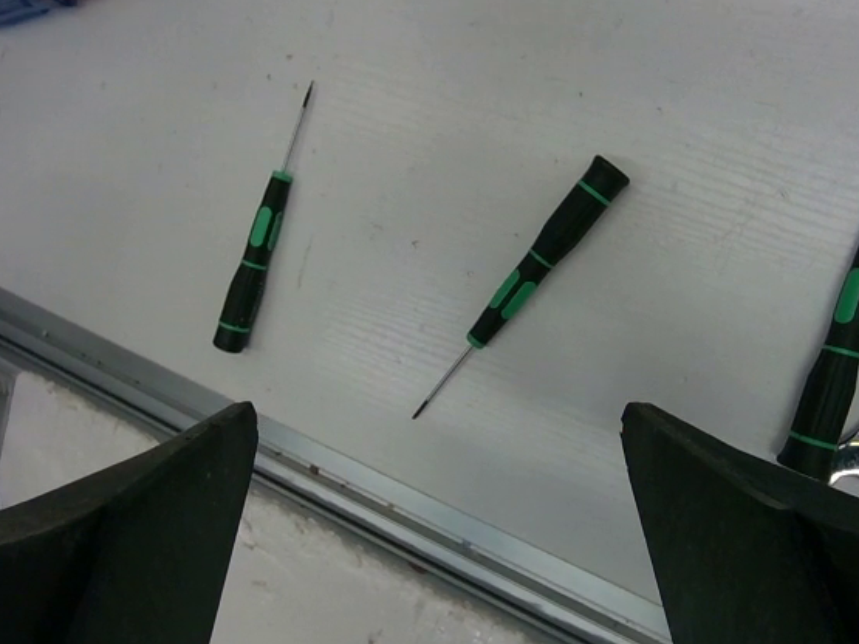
If grasping right here misses the blue-handled screwdriver located at (x=11, y=3), was the gripper too far to the right or left in the camera view? right
On which side of the black-and-green screwdriver located at (x=245, y=291), right or left as the camera sees it, should a brace go so it doesn't tip when the gripper pulls it sideways? right
Would pushing the black-and-green screwdriver located at (x=245, y=291) toward the blue-handled screwdriver located at (x=11, y=3) send it rightward in this image? no
